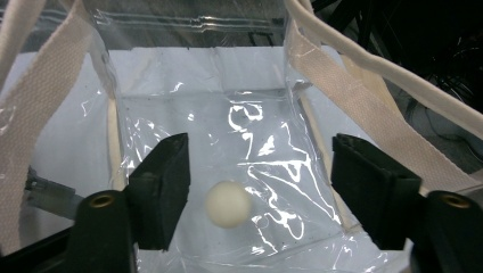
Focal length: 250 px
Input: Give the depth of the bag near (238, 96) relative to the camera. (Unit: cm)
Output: 32.3 centimeters.
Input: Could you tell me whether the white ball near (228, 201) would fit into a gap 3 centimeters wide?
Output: No.
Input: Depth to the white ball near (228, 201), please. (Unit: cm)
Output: 26.8 centimeters.
